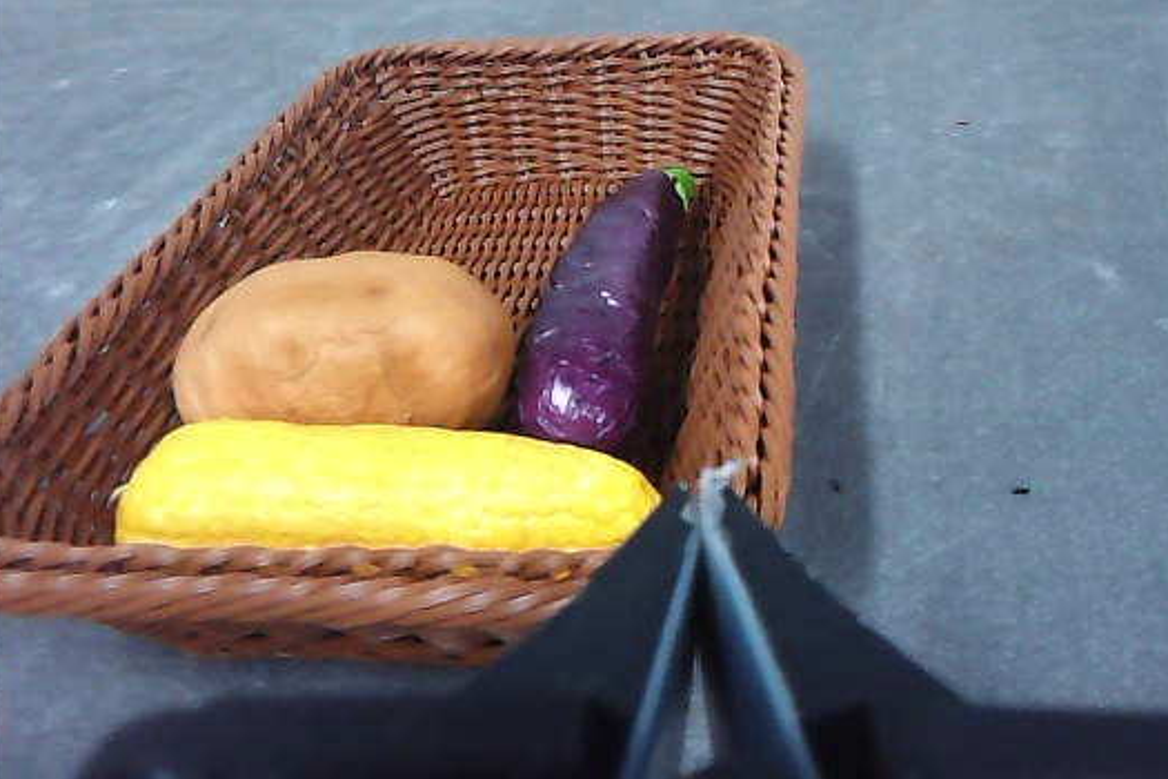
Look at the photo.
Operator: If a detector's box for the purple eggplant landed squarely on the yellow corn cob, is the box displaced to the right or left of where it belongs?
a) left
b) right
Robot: a)
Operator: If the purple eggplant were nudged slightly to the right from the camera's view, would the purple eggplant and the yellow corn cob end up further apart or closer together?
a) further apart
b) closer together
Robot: a)
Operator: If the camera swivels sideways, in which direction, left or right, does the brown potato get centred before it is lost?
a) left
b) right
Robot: a)
